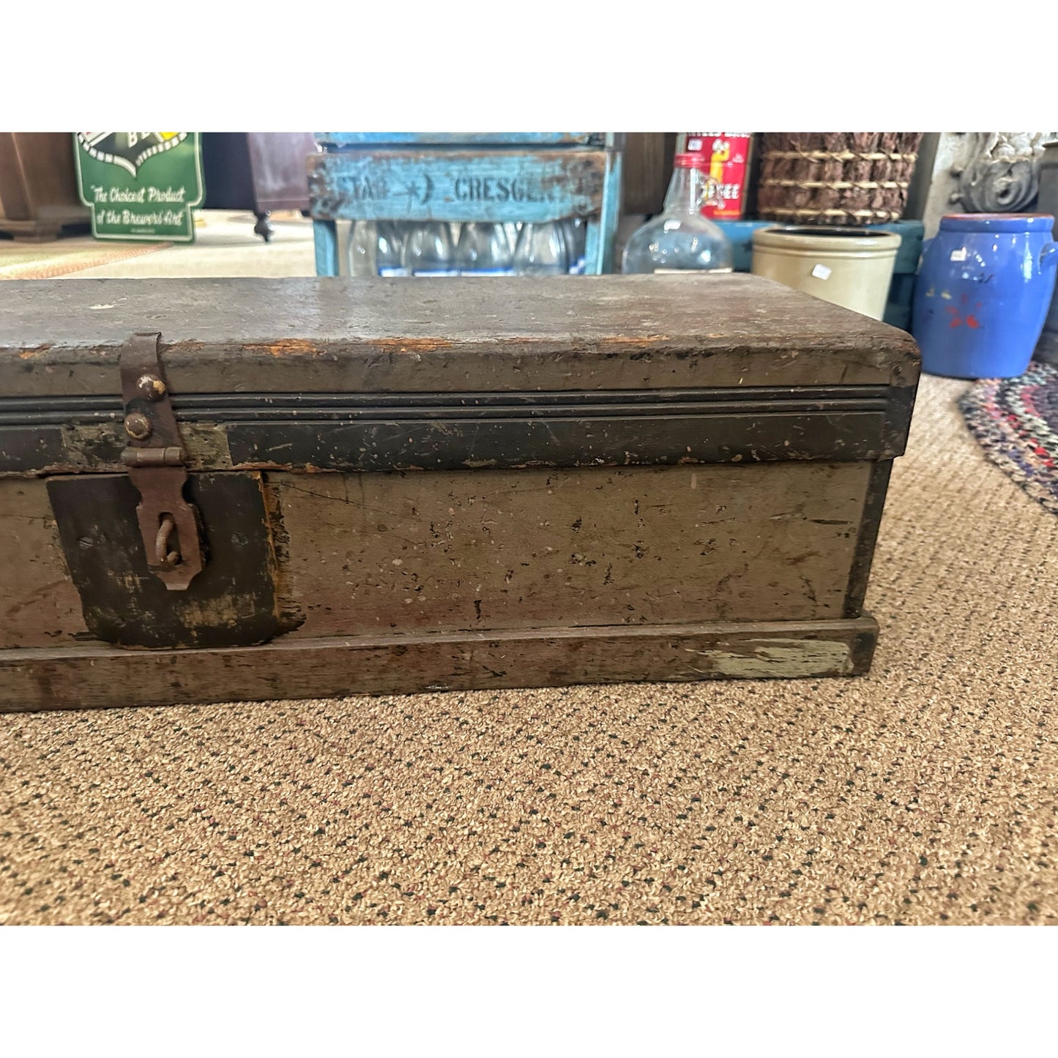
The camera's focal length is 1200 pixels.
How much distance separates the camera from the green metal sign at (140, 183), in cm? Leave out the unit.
223.5
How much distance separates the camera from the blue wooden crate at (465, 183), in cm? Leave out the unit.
156.1
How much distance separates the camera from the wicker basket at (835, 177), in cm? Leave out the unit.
175.3
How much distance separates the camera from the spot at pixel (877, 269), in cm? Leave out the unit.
169.1
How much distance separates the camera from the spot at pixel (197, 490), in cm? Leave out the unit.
96.5
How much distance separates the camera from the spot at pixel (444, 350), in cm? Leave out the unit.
94.9
